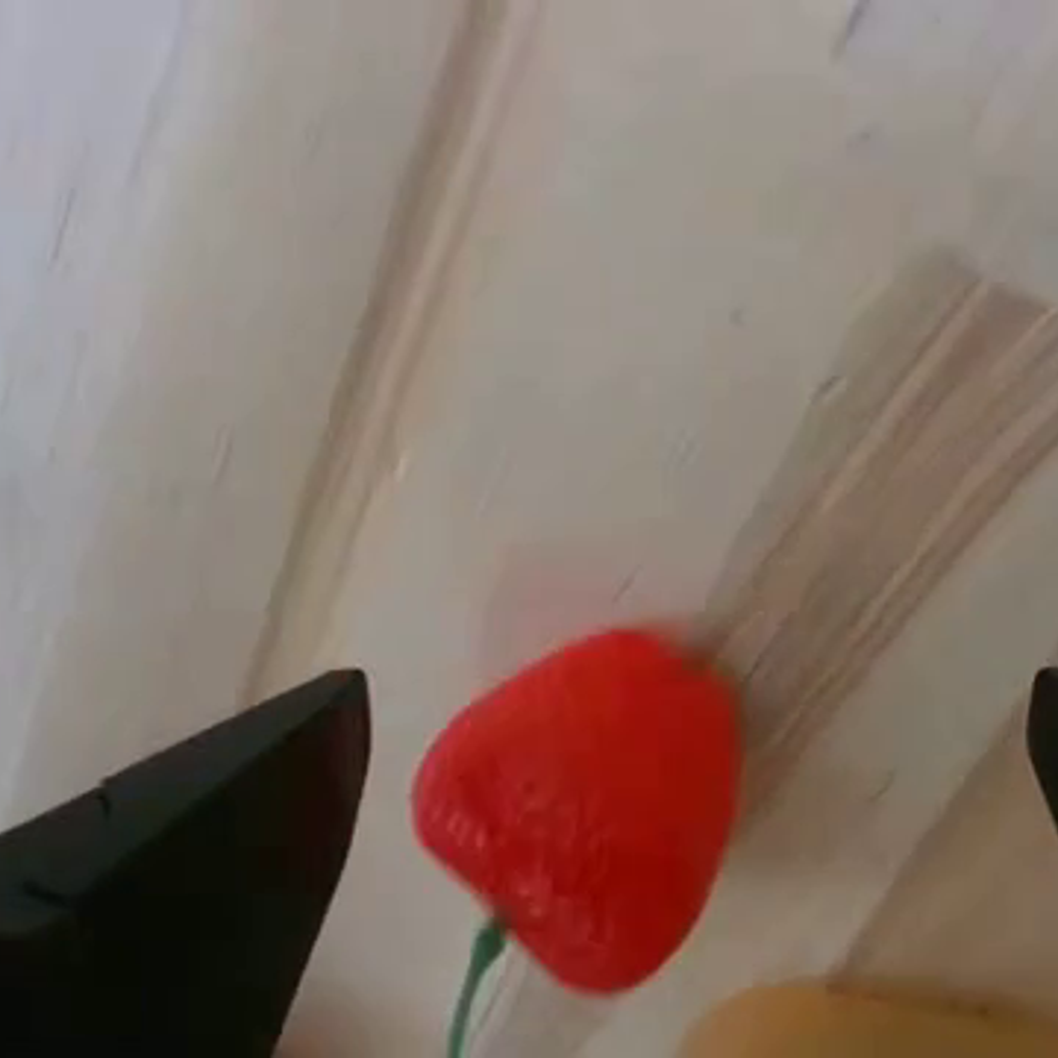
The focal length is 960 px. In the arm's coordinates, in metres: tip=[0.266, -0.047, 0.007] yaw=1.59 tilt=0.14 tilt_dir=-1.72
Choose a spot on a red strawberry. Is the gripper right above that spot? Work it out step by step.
Red strawberry: at (583, 768)
Going straight down, the gripper lands at: (716, 622)
Gap right in the image ≈ -0.014 m
Gap up in the image ≈ -0.008 m
Image right, in the arm's axes = (cos(yaw), sin(yaw)) = (cos(1.59), sin(1.59)) = (-0.019, 1.000)
Image up, in the arm's axes = (-sin(yaw), cos(yaw)) = (-1.000, -0.019)
Move = gap right × image right + gap up × image up = -0.014 × (-0.019, 1.000) + (-0.008) × (-1.000, -0.019) = (0.008, -0.014) m
Goal = tip + move = (0.266, -0.047) + (0.008, -0.014) = (0.274, -0.061) m
Length of the move = √(0.008² + (-0.014)²) = 0.016 m
Lined up (within 0.02 m)? 0.016 < 0.02, so yes
